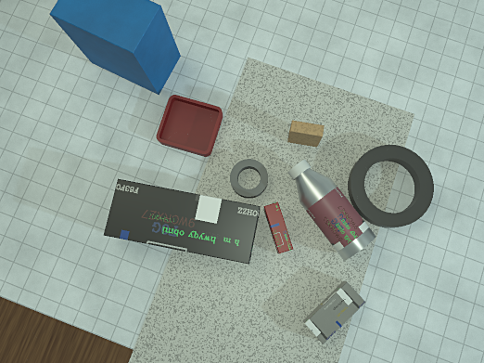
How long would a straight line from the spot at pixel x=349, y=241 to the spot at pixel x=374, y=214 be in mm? 61 mm
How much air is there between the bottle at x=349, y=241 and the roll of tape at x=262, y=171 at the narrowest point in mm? 28 mm
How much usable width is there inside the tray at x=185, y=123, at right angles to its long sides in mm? 64 mm
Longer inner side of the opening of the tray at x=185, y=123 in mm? 71 mm
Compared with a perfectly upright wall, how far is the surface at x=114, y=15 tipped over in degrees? 90°
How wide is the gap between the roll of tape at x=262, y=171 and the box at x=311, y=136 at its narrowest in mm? 51 mm
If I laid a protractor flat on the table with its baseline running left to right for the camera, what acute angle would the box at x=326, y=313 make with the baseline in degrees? 42°
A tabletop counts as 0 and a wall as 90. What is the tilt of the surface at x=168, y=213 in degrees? 0°
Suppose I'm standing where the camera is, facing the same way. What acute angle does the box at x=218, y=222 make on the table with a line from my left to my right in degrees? 11°
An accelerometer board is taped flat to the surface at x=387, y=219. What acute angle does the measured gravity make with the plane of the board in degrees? 90°
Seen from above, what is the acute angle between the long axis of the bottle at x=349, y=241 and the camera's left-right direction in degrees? 54°
